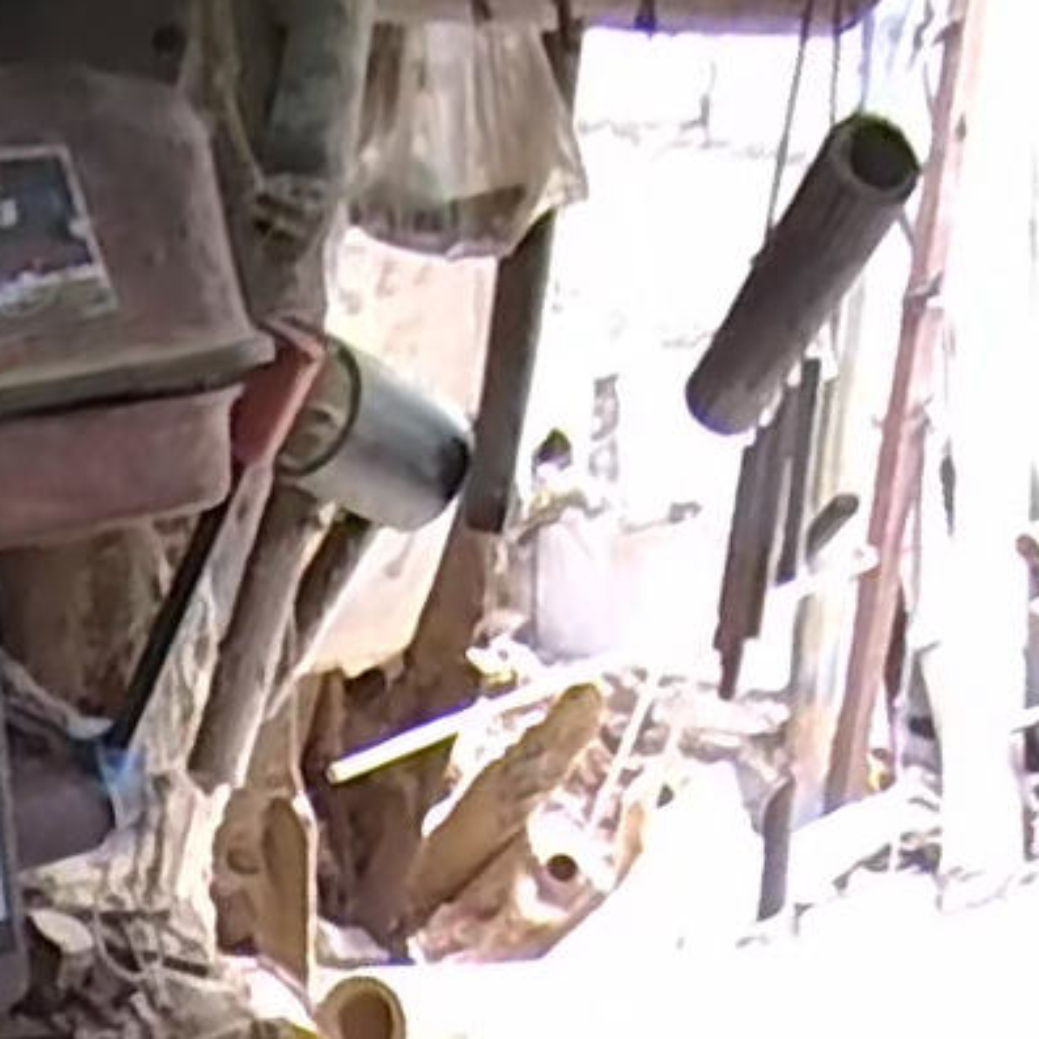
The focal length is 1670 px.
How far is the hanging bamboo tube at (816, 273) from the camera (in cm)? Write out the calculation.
Edge pixels: (896, 123), (709, 431)
Actual span ≈ 15.0 cm
Span in the image = sqrt((896 - 709)^2 + (431 - 123)^2) = 360 px
Depth = focal length * actual span / span in the image = 1670 * 15.0 / 360 = 69.6 cm
